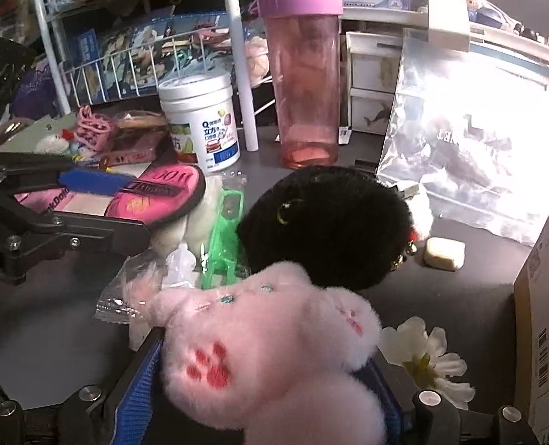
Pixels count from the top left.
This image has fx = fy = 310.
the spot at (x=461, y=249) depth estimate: 180 mm
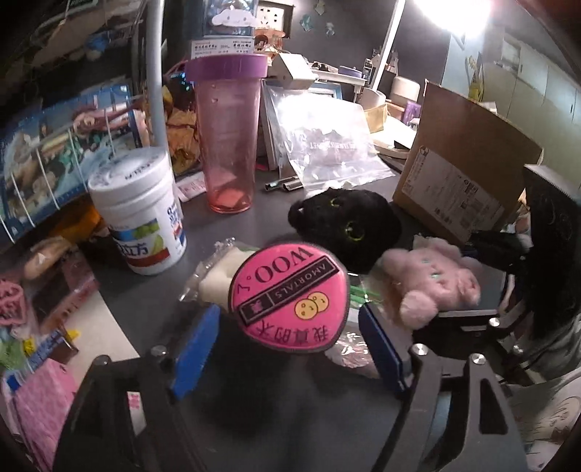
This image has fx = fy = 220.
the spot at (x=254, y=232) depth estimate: 226 mm
